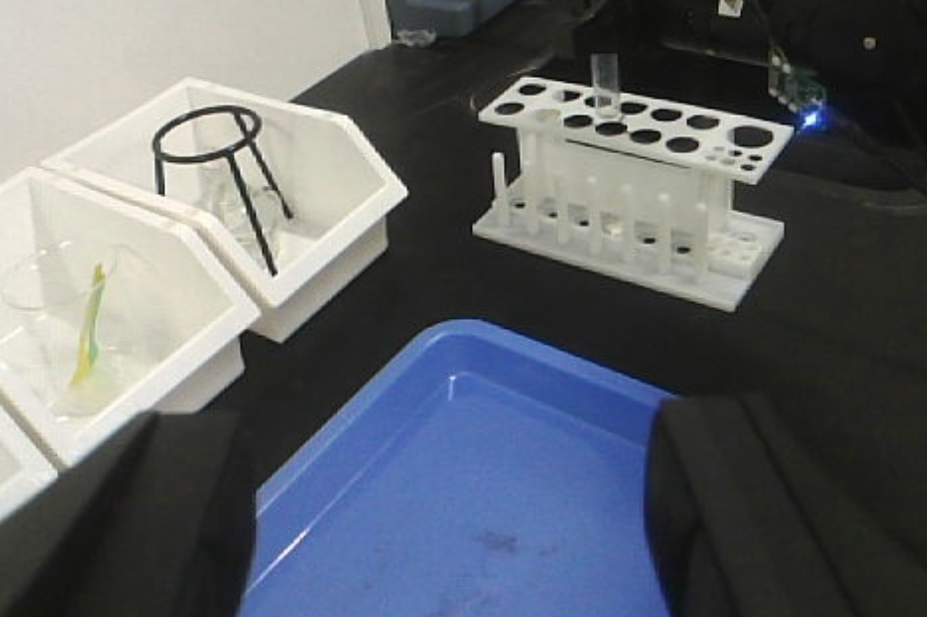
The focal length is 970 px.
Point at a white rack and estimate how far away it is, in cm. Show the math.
Position in the image: (632, 179)
Endpoints: (601, 272), (653, 99)
Size in the image = sqrt((653 - 601)**2 + (272 - 99)**2) = 181 px
Real size ~ 13.4 cm
Distance from the camera = focal length * real size / size in the image = 970 * 13.4 / 181 = 71.8 cm
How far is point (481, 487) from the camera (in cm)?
57.9
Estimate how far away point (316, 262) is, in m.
0.684
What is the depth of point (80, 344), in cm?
65.5
